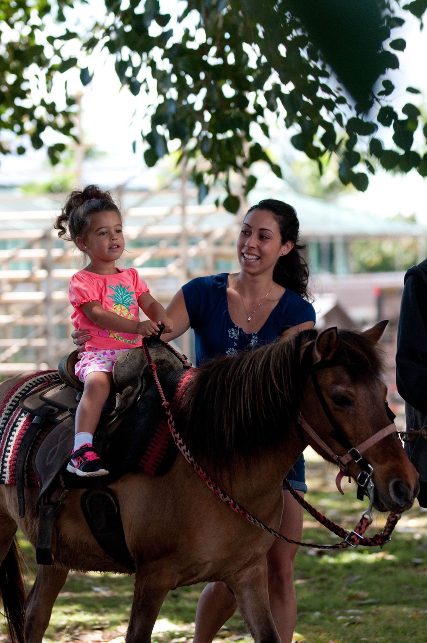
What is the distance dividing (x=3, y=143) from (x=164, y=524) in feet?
30.1

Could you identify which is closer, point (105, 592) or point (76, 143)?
point (105, 592)

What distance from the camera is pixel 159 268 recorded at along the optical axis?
23.6 m

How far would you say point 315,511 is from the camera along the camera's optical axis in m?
5.11

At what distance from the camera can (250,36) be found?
679cm

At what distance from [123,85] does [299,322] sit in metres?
3.72

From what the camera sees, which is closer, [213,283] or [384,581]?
[213,283]

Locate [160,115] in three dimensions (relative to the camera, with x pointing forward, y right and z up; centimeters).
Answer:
(900, -34, 133)

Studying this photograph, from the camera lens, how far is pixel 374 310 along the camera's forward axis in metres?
49.7

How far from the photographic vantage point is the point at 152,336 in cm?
532

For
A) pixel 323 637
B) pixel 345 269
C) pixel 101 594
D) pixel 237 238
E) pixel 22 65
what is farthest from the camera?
pixel 345 269

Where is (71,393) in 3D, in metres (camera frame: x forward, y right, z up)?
(5.89, -0.60, -0.30)

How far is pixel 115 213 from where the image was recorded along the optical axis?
5594 millimetres

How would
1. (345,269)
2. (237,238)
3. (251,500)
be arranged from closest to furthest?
(251,500), (237,238), (345,269)

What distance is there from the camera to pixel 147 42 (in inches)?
347

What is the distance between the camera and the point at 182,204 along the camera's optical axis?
2233 centimetres

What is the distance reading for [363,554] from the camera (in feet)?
37.5

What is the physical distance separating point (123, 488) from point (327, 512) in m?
8.99

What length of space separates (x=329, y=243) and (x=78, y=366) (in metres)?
58.1

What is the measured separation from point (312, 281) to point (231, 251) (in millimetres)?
17425

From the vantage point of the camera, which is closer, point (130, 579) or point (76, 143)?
point (130, 579)

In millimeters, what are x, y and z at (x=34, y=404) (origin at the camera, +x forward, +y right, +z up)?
(5879, -755, -351)

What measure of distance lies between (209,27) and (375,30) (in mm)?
8053
